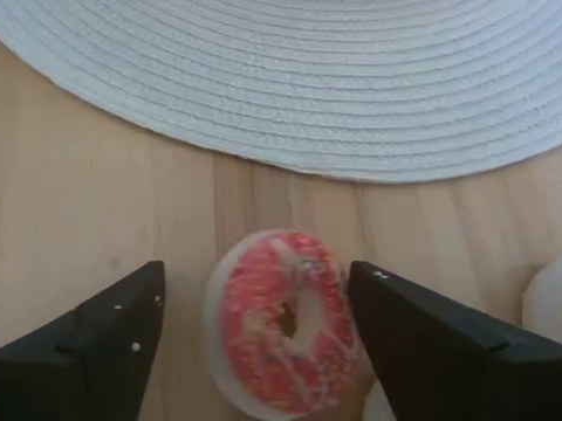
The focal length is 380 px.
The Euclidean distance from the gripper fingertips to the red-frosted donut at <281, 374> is 1.0 inches.
